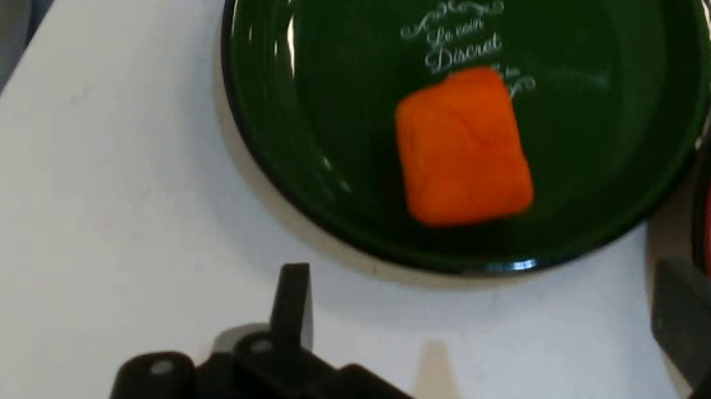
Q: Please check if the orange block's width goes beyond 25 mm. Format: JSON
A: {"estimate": true}
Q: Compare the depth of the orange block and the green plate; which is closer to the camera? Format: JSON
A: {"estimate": "orange block"}
